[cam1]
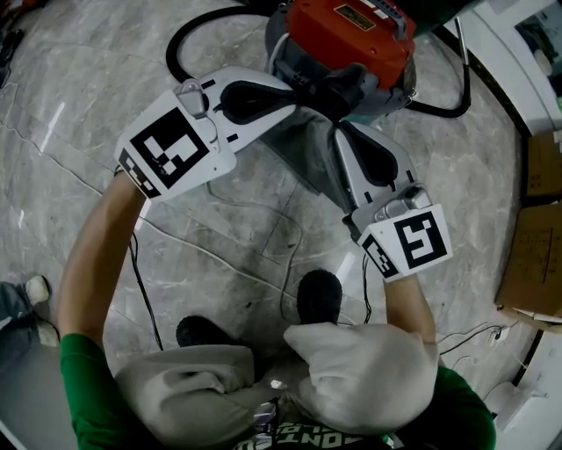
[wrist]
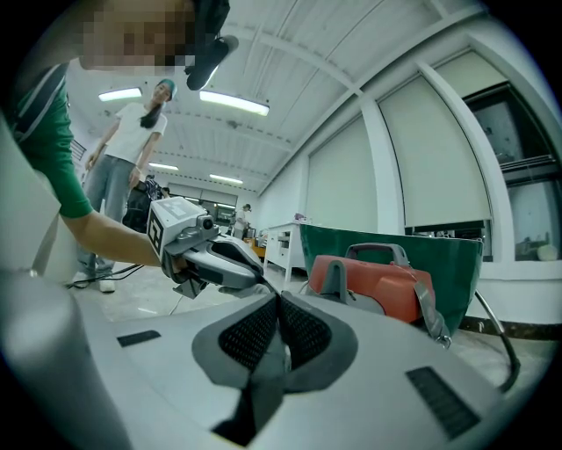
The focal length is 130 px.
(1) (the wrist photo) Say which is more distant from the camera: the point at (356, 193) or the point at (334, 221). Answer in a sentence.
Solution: The more distant is the point at (334, 221).
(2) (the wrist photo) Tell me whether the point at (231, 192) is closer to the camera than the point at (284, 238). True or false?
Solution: false
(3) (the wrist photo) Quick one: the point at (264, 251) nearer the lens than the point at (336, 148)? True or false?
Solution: false
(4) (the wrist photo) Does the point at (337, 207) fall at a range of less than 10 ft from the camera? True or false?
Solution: true
